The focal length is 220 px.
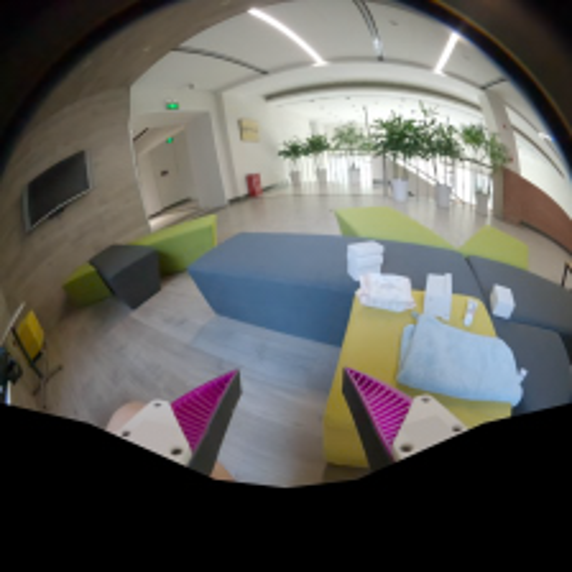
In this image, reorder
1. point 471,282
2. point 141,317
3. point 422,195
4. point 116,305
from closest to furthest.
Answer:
point 471,282 → point 141,317 → point 116,305 → point 422,195

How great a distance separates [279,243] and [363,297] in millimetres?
693

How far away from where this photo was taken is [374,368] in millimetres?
405

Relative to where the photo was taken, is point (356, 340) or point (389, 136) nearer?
point (356, 340)

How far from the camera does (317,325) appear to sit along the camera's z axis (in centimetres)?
93.0

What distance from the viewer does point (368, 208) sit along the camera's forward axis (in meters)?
1.580

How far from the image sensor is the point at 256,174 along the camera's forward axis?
16.834ft

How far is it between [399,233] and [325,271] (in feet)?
1.921

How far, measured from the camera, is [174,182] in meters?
5.903

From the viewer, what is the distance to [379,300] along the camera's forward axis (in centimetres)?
52.6

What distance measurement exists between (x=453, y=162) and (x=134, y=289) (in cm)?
561.9

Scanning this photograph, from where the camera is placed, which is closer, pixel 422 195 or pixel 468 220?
pixel 468 220

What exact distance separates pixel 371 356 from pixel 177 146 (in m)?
7.439

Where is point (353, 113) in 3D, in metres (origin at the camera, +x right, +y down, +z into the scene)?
(1.991, -5.091, 4.886)

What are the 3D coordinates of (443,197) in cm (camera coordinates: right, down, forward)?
(284.8, -159.4, 306.6)

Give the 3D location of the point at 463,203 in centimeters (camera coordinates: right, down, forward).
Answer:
(388.7, -181.2, 343.8)

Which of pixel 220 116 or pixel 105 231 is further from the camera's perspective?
pixel 220 116

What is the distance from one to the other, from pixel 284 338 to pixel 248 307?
9.07 inches

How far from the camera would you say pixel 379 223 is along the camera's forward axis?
4.125 ft

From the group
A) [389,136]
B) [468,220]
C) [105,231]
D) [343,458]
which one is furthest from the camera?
[389,136]

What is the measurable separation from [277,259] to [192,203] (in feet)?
20.498

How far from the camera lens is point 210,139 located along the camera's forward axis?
13.290 ft

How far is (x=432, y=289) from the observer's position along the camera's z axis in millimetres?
465
